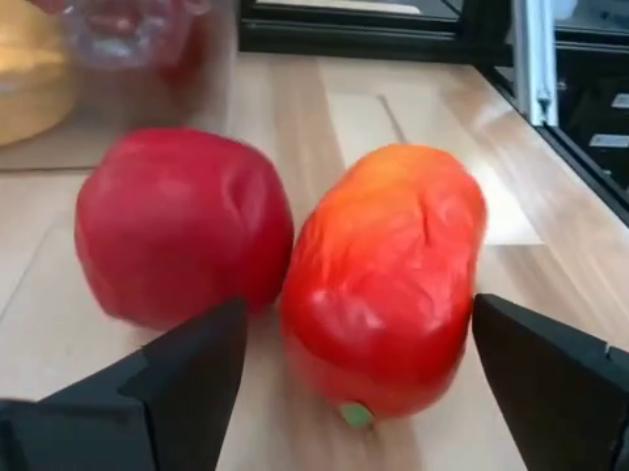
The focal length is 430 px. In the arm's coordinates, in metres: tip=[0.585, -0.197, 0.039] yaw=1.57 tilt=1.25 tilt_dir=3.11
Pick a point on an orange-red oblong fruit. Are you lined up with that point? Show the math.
Orange-red oblong fruit: at (384, 283)
Spot straight below the gripper: (366, 313)
Offset right in the picture ≈ 0.002 m
Offset up in the picture ≈ 0.001 m
Picture right, in the arm's axes = (cos(yaw), sin(yaw)) = (cos(1.57), sin(1.57)) = (0.001, 1.000)
Picture up, in the arm's axes = (-sin(yaw), cos(yaw)) = (-1.000, 0.001)
Move = offset right × picture right + offset up × picture up = 0.002 × (0.001, 1.000) + 0.001 × (-1.000, 0.001) = (-0.001, 0.002) m
Goal = tip + move = (0.585, -0.197) + (-0.001, 0.002) = (0.584, -0.195) m
Distance to move = √((-0.001)² + 0.002²) = 0.002 m
Lined up (within 0.02 m)? 0.002 < 0.02, so yes
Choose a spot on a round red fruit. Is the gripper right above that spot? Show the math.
Round red fruit: at (182, 224)
Spot straight below the gripper: (366, 313)
Offset right in the picture ≈ -0.050 m
Offset up in the picture ≈ 0.018 m
Picture right, in the arm's axes = (cos(yaw), sin(yaw)) = (cos(1.57), sin(1.57)) = (0.001, 1.000)
Picture up, in the arm's axes = (-sin(yaw), cos(yaw)) = (-1.000, 0.001)
Move = offset right × picture right + offset up × picture up = -0.050 × (0.001, 1.000) + 0.018 × (-1.000, 0.001) = (-0.018, -0.050) m
Goal = tip + move = (0.585, -0.197) + (-0.018, -0.050) = (0.567, -0.247) m
Distance to move = √((-0.018)² + (-0.050)²) = 0.053 m
Lined up (within 0.02 m)? 0.053 ≥ 0.02, so no
